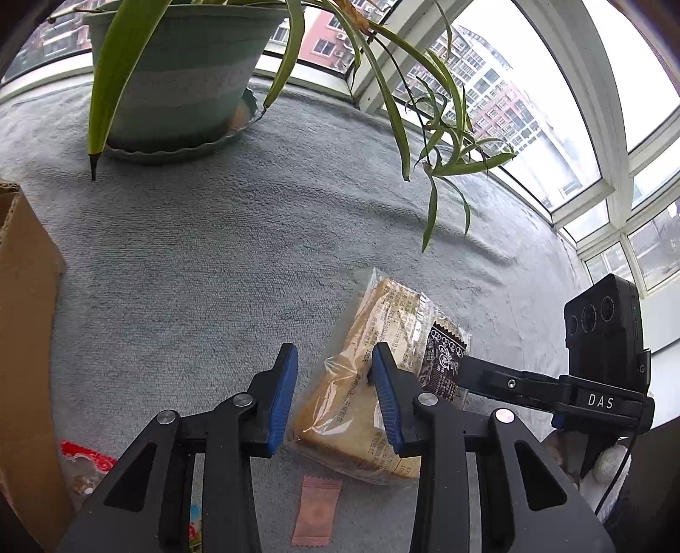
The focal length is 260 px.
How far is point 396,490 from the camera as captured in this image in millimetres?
129

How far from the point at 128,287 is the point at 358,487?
0.175m

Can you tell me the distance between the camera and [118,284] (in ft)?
0.351

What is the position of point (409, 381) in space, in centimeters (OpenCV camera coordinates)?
(2.7, 3.6, 8.8)

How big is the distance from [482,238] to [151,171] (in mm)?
372

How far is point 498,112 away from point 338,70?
1.052ft

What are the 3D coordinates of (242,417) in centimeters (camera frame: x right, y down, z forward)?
(-2.8, 4.1, 6.8)

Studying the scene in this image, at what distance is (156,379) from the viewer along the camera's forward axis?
0.101 m

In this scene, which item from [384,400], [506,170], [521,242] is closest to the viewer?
[384,400]

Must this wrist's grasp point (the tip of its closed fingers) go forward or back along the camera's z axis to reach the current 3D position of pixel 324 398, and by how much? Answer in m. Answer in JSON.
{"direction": "back", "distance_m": 0.019}

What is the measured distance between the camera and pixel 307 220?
0.604 ft

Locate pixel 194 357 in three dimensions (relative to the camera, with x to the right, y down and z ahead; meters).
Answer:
(-0.072, 0.038, 0.115)

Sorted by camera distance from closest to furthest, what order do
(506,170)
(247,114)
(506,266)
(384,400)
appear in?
1. (384,400)
2. (247,114)
3. (506,266)
4. (506,170)

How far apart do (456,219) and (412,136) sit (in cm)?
15.9

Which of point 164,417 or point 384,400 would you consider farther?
point 384,400

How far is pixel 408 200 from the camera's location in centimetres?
25.6

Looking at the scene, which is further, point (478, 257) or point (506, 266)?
point (506, 266)

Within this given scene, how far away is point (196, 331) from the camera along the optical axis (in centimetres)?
12.1

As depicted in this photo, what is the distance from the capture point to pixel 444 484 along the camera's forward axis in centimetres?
4.3

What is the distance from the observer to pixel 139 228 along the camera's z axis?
0.405 feet

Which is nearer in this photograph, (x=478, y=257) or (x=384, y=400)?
(x=384, y=400)

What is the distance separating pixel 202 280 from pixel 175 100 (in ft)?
0.384

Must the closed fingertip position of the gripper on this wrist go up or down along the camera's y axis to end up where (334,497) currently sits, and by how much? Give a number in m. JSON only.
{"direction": "down", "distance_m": 0.088}

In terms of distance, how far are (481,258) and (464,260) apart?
0.151ft

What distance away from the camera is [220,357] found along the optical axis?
0.122 meters

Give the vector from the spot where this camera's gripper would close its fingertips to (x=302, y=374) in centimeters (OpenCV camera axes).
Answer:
(-1.8, 1.6, 0.8)

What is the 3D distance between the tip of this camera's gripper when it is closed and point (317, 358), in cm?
2.1
